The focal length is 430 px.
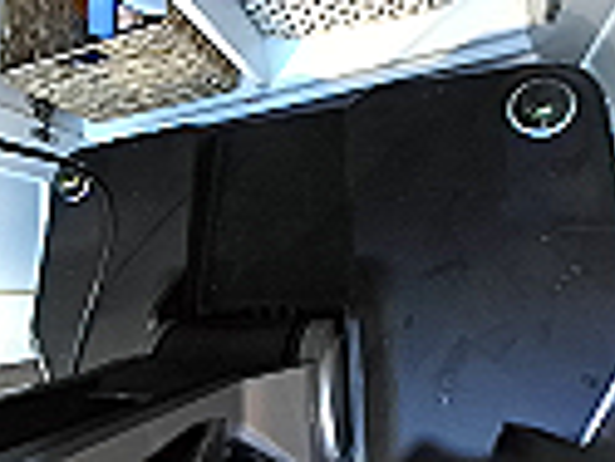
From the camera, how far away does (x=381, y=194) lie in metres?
0.430

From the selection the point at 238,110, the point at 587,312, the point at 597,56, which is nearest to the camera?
the point at 587,312

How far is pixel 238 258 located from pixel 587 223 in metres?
0.340

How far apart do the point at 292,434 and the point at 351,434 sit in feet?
0.288

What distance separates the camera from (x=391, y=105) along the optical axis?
1.481 feet

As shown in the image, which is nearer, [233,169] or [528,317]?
[528,317]

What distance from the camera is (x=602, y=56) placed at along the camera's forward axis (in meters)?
0.439

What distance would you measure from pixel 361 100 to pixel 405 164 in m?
0.091

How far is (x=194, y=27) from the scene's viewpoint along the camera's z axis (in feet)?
1.876

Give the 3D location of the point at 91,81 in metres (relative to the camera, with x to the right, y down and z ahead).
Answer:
(-0.327, -0.227, 0.634)

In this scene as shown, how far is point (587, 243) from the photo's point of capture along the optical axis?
36.6 cm

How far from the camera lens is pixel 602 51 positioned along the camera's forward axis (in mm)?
437

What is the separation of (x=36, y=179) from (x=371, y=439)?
0.656 meters

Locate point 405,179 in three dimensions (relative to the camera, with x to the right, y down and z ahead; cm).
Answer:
(9.6, -5.1, 42.6)

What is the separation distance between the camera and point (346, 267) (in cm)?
45.1

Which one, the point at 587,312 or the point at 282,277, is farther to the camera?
the point at 282,277

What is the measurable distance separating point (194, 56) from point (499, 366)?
54.0 centimetres

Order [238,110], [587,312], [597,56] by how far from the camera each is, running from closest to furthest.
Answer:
1. [587,312]
2. [597,56]
3. [238,110]

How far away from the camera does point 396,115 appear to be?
1.466 ft

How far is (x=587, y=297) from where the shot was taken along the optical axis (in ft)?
1.171

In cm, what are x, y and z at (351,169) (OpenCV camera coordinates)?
(4.6, -6.4, 44.7)

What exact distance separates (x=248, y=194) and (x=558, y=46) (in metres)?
0.412

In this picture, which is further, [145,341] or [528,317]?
[145,341]
